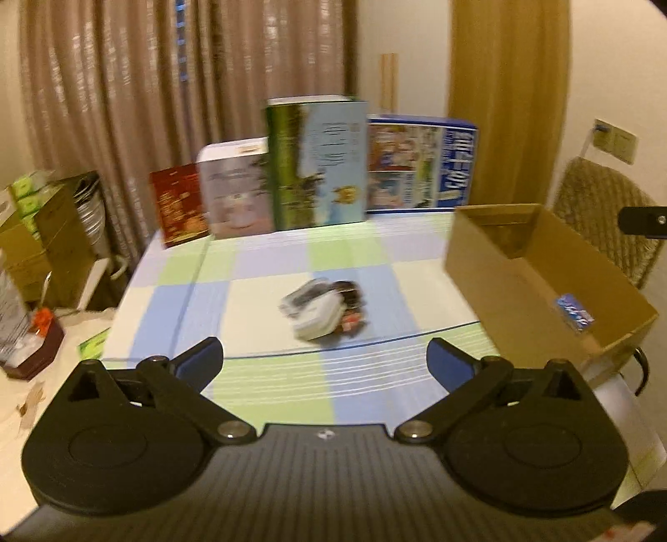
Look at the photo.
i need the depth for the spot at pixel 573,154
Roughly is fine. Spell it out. seventy-five centimetres
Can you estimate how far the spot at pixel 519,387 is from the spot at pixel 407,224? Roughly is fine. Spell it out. sixty-four centimetres
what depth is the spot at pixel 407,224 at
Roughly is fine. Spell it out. sixty-nine centimetres
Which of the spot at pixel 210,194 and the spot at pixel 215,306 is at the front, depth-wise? the spot at pixel 215,306
